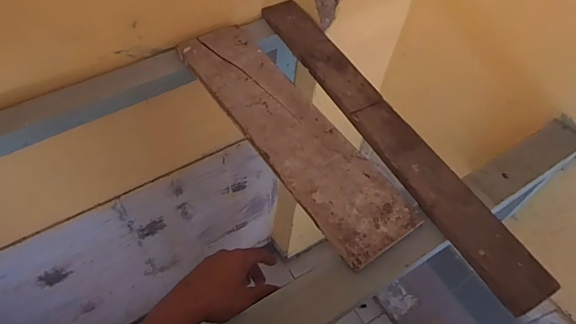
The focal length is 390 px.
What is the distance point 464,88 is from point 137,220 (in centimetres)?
83.9

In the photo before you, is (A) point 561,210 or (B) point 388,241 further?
(A) point 561,210

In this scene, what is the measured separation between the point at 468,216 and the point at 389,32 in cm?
51.5

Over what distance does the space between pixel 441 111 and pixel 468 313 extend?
0.616 m

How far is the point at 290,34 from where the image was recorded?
0.689 meters

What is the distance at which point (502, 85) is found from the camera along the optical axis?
0.731 meters

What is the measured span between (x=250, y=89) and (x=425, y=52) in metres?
0.429

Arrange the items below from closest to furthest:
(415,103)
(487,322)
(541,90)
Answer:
1. (541,90)
2. (415,103)
3. (487,322)

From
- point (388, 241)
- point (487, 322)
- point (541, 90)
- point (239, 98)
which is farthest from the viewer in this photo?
point (487, 322)

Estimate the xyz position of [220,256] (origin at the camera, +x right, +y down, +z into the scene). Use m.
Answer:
(-0.085, 0.118, 0.483)

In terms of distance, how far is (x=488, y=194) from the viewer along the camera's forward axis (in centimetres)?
56.5

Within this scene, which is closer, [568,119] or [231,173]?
[568,119]

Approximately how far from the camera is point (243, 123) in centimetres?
58.0

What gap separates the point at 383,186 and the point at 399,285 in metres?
0.981

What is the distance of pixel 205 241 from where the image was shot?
1273 mm

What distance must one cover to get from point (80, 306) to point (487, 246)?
1.159 m

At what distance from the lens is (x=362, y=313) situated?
1.541m

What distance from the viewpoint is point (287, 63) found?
837 mm

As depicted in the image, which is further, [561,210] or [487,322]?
[487,322]

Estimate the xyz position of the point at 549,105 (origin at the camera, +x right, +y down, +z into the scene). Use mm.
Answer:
(457, -98, 674)

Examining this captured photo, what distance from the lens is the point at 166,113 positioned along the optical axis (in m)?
0.999

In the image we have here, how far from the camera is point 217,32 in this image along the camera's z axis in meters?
0.702

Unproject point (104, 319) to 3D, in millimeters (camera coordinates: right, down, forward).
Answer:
(-617, 530, 1302)
